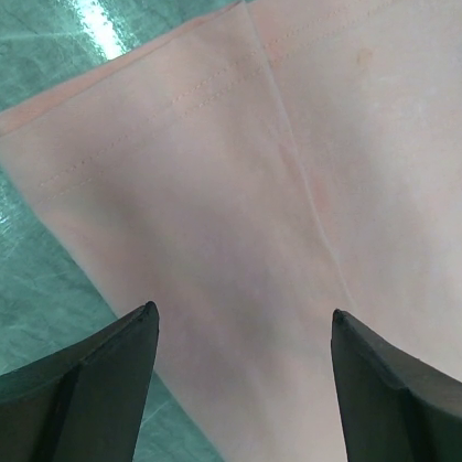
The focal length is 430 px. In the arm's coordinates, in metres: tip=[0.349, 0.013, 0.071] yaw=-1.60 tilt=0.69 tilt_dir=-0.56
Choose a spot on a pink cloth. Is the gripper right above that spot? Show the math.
Pink cloth: pixel (398, 163)
Where the gripper would land: (200, 268)
Offset right in the image ≈ 0.104 m
Offset up in the image ≈ 0.047 m
Image right, in the arm's axes = (cos(yaw), sin(yaw)) = (cos(-1.60), sin(-1.60)) = (-0.029, -1.000)
Image up, in the arm's axes = (-sin(yaw), cos(yaw)) = (1.000, -0.029)
Move = offset right * image right + offset up * image up = 0.104 * (-0.029, -1.000) + 0.047 * (1.000, -0.029) = (0.044, -0.105) m
Goal = tip + move = (0.349, 0.013) + (0.044, -0.105) = (0.393, -0.092) m
Distance to move = sqrt(0.044^2 + (-0.105)^2) = 0.114 m
Lined up (within 0.02 m)? 0.114 >= 0.02, so no
